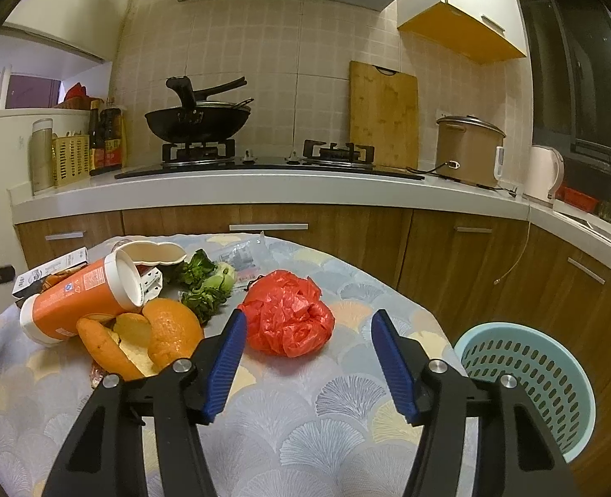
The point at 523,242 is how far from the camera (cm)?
58.2 cm
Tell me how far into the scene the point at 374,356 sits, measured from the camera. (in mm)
210 mm
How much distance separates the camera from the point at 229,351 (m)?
0.090 m
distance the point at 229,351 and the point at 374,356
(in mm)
161 mm
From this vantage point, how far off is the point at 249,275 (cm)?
32.1 cm
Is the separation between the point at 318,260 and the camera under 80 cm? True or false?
True
